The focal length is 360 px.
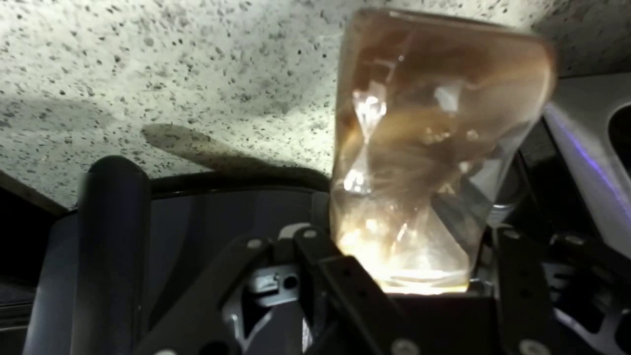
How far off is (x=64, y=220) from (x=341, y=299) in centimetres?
27.8

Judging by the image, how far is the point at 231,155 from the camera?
26.7 centimetres

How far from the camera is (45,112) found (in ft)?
0.684

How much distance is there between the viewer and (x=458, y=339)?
0.082 m

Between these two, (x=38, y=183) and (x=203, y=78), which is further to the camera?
(x=38, y=183)

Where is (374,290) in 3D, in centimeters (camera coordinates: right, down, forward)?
(1.4, 2.8, 8.9)

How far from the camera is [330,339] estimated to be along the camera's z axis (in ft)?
0.270

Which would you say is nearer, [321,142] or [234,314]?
[234,314]

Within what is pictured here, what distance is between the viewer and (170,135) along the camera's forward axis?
0.238 metres

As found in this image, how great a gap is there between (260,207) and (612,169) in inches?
7.93

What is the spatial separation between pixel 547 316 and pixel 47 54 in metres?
0.222

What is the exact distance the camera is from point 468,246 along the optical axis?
0.431 feet

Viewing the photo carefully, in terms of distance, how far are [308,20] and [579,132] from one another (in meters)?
0.136

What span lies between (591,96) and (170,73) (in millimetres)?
212

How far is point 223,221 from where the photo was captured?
0.841 ft

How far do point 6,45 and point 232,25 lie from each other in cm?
10.5

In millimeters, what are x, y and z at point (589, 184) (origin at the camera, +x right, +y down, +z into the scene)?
(118, 3, 157)

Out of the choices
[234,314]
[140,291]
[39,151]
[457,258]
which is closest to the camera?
[234,314]

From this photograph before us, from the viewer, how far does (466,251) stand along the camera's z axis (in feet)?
0.434

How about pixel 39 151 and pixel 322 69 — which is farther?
pixel 39 151

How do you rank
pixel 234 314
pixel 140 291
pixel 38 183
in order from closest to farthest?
pixel 234 314
pixel 140 291
pixel 38 183

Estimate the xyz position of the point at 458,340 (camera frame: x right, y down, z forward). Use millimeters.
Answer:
(32, 36, 81)

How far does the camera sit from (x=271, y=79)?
0.663 ft
